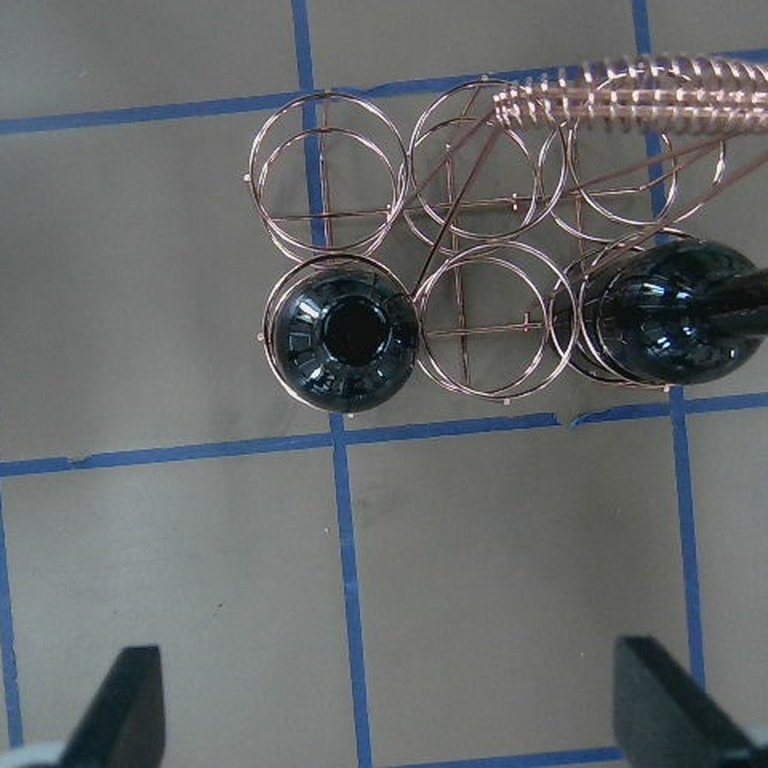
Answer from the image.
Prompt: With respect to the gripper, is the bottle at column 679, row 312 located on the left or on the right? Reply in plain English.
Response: Right, judging by the image.

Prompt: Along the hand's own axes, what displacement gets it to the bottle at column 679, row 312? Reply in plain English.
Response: The gripper should go 5.9 inches right, 2.9 inches up and 7.5 inches forward.

